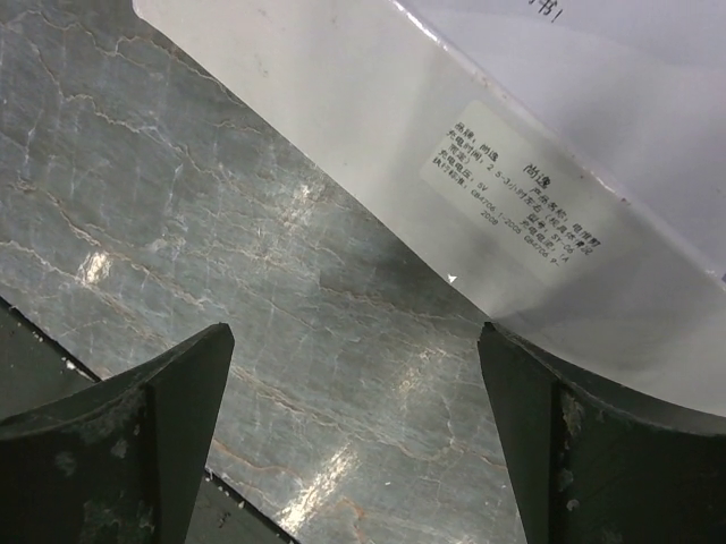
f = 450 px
[request] How much distance separates the camera from the spot at pixel (157, 285)? A rough figure will do. Tell me briefly.
[reply] About 21 cm.
[request] Which is closer to the camera if you compare the spot at pixel (309, 442) and the spot at pixel (379, 230)? Tell me briefly.
[reply] The spot at pixel (379, 230) is nearer the lens.
[request] Where along the depth axis is the spot at pixel (296, 291), counting from the camera? A rough figure will do. Tell me briefly.
[reply] About 19 cm from the camera.
[request] How far does the camera sit from the spot at pixel (95, 504)? A rough figure will do. Tell me briefly.
[reply] About 7 cm.
[request] How far into the scene is the spot at pixel (72, 319), counting from the camera? A rough figure will do. Tell me briefly.
[reply] Roughly 22 cm from the viewpoint.
[request] What depth would a depth sensor at the camera report for the spot at pixel (168, 41)? A rough figure will do. Tell me briefly.
[reply] The depth is 17 cm.
